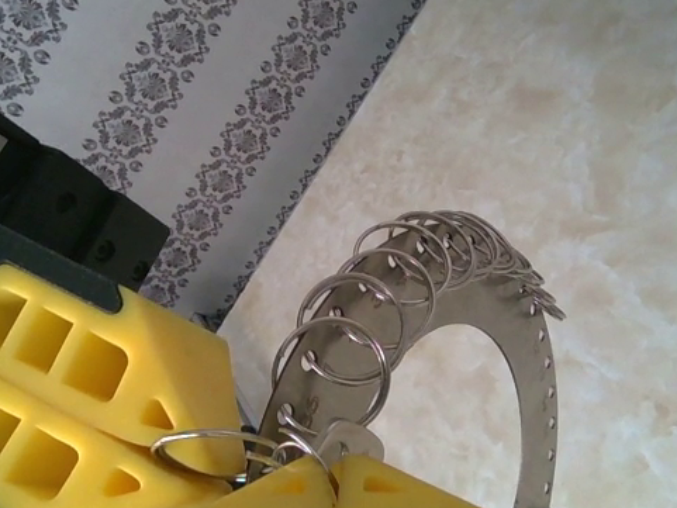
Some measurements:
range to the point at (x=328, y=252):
63.7 centimetres
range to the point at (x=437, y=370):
48.4 centimetres
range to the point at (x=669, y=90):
42.8 centimetres
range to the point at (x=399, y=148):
61.4 centimetres
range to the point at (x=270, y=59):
67.8 centimetres
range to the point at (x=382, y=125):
64.8 centimetres
